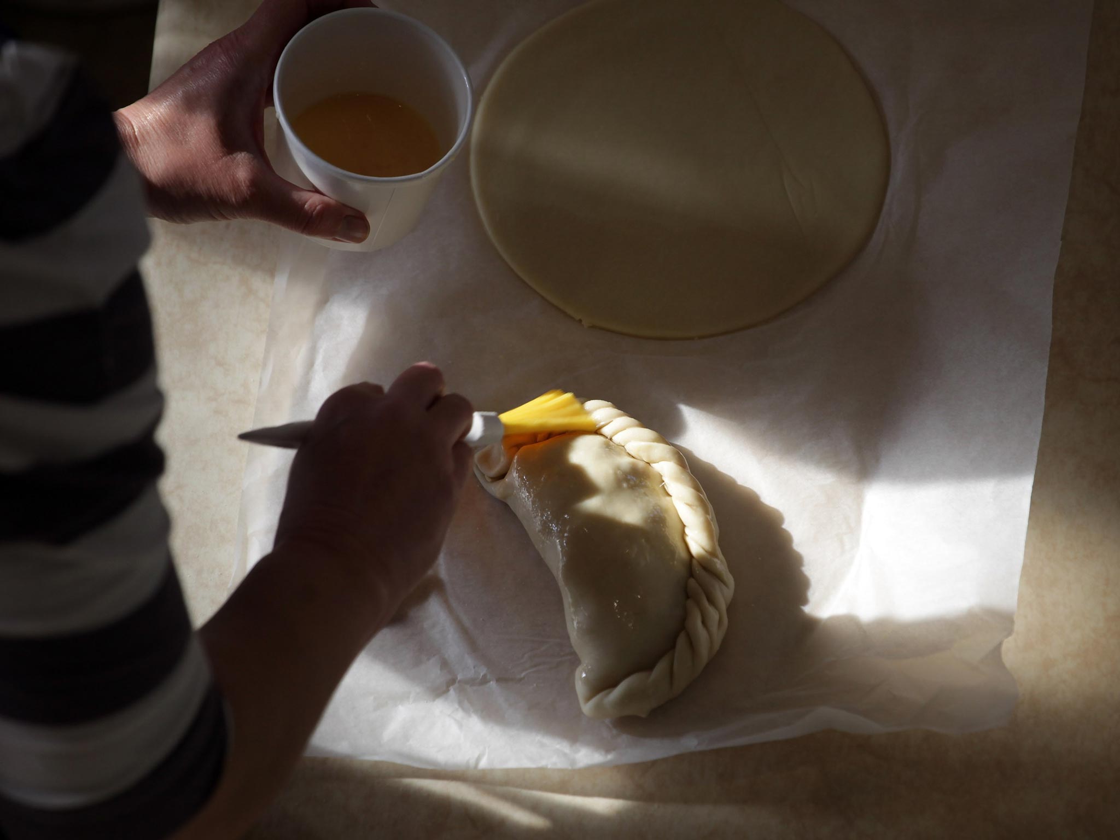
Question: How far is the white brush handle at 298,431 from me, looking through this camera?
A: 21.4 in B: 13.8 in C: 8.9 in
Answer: A

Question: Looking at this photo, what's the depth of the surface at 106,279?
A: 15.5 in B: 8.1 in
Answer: A

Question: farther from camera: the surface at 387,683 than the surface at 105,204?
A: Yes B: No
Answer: A

